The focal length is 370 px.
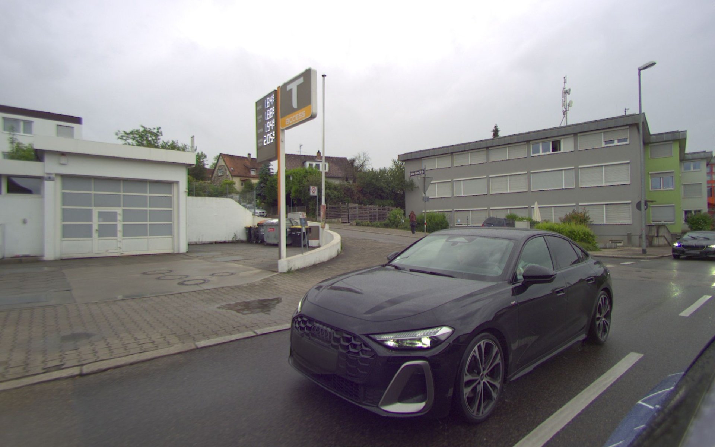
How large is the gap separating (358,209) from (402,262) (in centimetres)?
3729

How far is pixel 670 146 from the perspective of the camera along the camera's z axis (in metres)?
36.4

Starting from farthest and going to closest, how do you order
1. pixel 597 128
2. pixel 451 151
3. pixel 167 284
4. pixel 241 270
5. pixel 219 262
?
pixel 451 151
pixel 597 128
pixel 219 262
pixel 241 270
pixel 167 284

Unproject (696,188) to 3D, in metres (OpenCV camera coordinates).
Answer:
(43.57, -3.77, 46.82)

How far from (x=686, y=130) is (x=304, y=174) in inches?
1455

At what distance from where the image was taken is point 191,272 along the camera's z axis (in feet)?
32.9

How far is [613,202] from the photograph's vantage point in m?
31.2

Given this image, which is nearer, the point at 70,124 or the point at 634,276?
the point at 634,276

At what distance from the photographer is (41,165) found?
13.9m

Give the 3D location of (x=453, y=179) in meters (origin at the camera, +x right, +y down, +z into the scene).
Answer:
(11.07, -4.21, 40.79)

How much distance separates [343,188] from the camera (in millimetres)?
40747

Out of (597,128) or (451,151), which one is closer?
(597,128)

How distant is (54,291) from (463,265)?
8320mm

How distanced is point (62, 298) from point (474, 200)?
1464 inches

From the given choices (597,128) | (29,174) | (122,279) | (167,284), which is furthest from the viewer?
(597,128)

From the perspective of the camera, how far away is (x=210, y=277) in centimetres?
922

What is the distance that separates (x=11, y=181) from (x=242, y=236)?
11807mm

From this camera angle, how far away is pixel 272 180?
1596 inches

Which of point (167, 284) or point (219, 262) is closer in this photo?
point (167, 284)

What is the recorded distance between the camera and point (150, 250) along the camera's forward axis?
16.4m

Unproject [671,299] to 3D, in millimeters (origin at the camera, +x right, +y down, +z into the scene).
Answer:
(6357, 1546, 7376)

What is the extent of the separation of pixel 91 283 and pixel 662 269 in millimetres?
17052

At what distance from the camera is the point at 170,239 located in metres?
16.9
